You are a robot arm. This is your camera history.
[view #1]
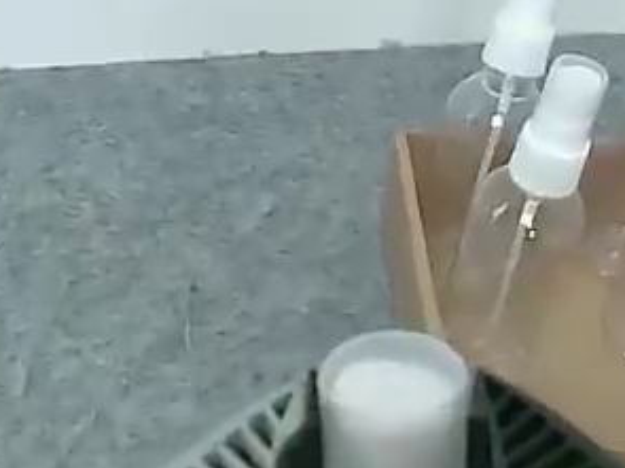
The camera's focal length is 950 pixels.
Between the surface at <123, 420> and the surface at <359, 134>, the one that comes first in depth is the surface at <123, 420>.
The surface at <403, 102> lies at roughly 46.5 centimetres from the camera.
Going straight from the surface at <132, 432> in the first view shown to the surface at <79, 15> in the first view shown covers 24.3 centimetres.
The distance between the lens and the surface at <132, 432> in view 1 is 34.0 centimetres.
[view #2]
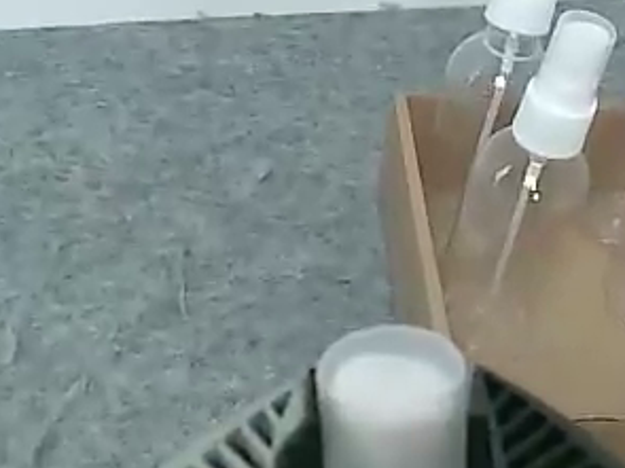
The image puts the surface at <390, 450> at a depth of 12.5 centimetres.
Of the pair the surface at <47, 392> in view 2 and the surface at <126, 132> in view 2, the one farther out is the surface at <126, 132> in view 2.
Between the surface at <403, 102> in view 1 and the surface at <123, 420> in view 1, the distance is 20.8 centimetres.
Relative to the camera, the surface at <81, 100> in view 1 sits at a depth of 46.2 centimetres.
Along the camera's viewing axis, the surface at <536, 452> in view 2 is 10.9 centimetres out.
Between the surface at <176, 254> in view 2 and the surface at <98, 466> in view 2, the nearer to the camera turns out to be the surface at <98, 466> in view 2.
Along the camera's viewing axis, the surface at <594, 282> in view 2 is 35.7 centimetres out.
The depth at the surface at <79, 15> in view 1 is 49.8 centimetres.
